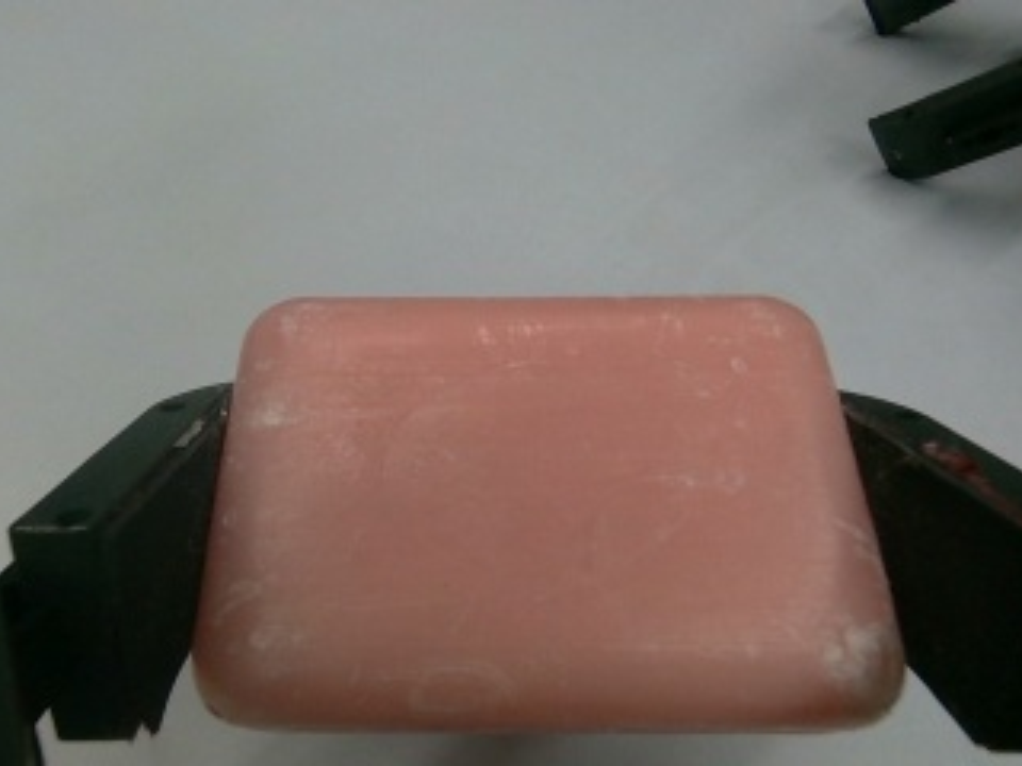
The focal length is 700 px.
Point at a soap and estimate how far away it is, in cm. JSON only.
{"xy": [544, 534], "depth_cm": 7.2}
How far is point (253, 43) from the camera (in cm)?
25.7
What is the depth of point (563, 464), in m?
0.075
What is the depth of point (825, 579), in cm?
7.0
